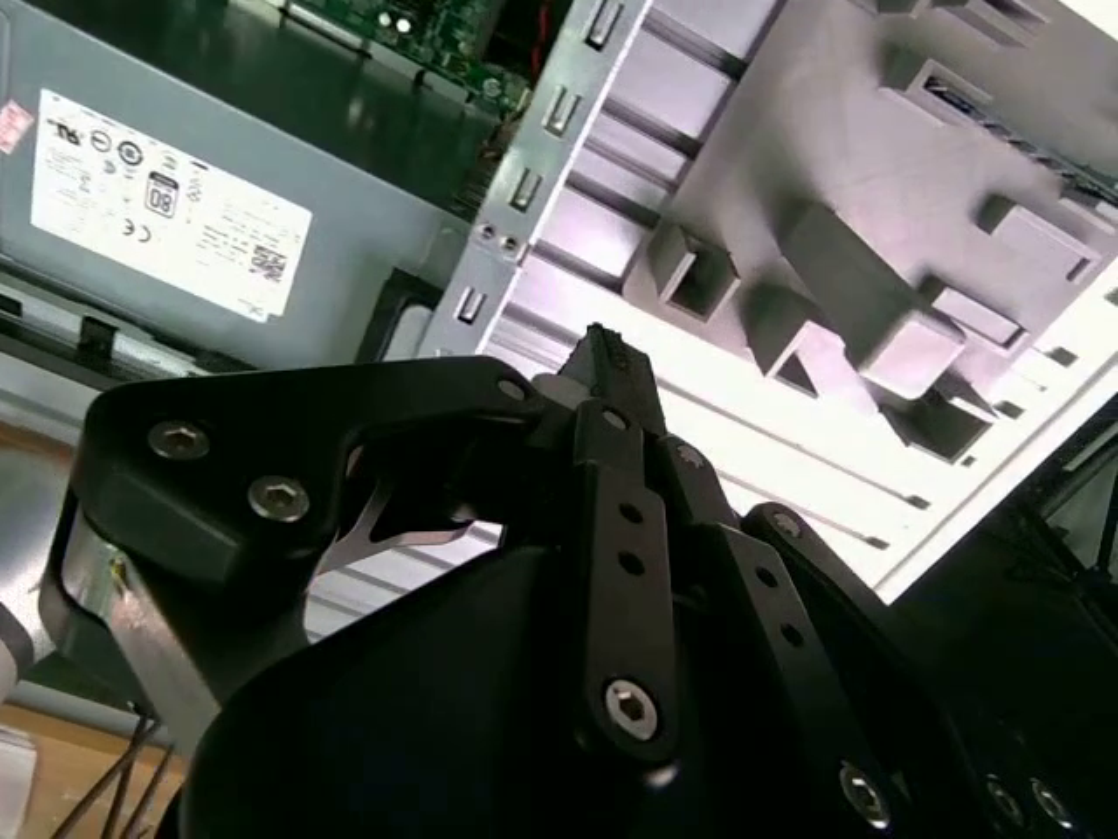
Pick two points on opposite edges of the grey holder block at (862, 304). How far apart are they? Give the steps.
True size ≈ 3.0 cm
Endpoints: (837, 332), (894, 271)
Apparent size = √((894 - 837)² + (332 - 271)²) = 83 px
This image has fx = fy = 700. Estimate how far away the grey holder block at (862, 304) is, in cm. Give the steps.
Depth = focal length × true size / apparent size = 700 × 3.0 / 83 = 25.3 cm
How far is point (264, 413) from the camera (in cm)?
8.8
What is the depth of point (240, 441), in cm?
8.2
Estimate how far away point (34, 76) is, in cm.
18.7
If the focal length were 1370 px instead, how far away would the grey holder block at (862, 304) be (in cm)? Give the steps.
Depth = focal length × true size / apparent size = 1370 × 3.0 / 83 = 49.5 cm
